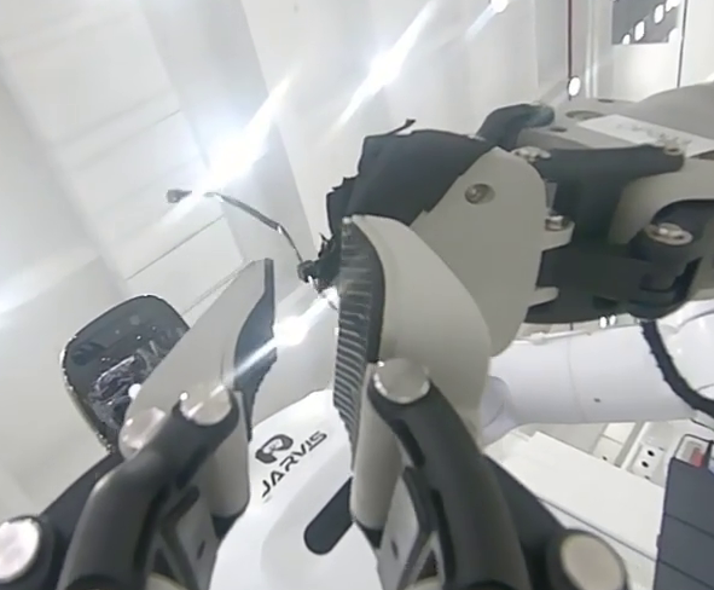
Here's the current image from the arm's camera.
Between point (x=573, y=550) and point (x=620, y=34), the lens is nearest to point (x=573, y=550).
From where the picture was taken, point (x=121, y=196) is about 2.43 m away.
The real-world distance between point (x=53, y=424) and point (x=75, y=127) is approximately 1.59 m.
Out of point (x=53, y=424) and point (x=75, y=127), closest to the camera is point (x=75, y=127).
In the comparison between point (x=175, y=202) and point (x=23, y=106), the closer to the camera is point (x=23, y=106).
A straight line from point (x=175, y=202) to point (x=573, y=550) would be 2.84 m long.
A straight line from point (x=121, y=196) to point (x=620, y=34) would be 5.98 m long.
